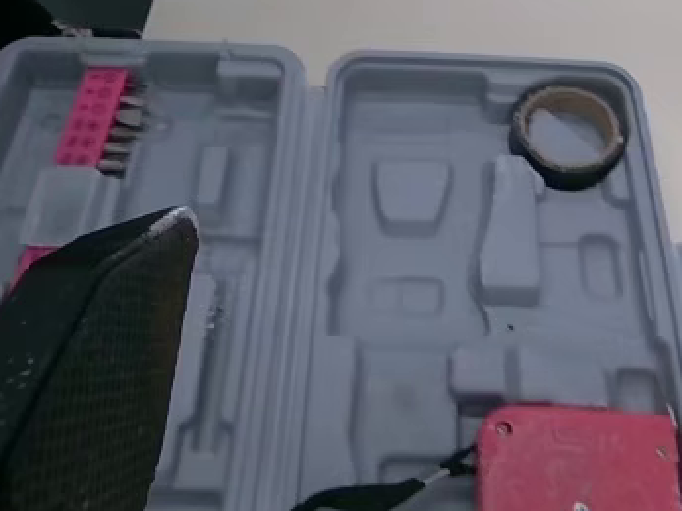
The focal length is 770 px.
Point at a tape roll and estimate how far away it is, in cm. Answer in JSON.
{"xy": [553, 99], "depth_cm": 29.0}
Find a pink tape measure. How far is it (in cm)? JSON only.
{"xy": [580, 494], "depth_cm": 20.8}
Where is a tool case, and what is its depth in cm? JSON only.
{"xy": [356, 325], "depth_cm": 25.0}
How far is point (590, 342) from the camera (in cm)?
24.5
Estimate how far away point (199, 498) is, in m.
0.22
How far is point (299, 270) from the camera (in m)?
0.24
